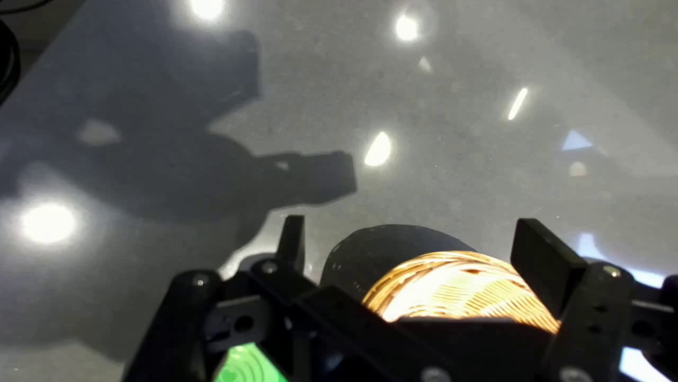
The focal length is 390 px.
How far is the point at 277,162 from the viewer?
31.4 cm

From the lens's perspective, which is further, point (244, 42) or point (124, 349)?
point (244, 42)

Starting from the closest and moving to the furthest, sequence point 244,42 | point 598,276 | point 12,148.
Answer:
point 598,276, point 12,148, point 244,42

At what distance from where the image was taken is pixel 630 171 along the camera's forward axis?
1.433ft

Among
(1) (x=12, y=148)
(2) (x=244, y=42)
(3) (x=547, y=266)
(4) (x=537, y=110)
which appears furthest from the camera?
(4) (x=537, y=110)

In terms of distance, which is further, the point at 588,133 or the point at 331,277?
the point at 588,133

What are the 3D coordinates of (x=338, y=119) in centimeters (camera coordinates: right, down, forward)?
(-0.2, -6.2, 33.1)

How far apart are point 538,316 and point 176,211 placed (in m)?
0.295

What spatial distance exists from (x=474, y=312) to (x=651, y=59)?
380mm

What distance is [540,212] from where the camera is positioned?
0.395 meters

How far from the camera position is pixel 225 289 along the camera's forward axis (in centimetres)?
11.0

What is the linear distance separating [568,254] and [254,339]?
0.103 metres

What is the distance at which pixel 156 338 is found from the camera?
0.283 feet

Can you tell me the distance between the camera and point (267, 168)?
311mm

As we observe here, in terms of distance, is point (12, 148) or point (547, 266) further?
point (12, 148)

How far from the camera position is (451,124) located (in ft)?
1.203

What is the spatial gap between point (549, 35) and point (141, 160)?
410 mm

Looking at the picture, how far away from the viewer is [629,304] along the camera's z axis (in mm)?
95

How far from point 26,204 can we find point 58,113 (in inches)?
2.55

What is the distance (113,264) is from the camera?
275mm

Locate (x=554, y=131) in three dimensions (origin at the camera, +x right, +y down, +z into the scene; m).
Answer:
(0.222, -0.063, 0.405)

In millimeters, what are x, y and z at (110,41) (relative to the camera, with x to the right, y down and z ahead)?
(-165, -108, 279)

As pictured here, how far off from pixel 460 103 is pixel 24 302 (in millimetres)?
378
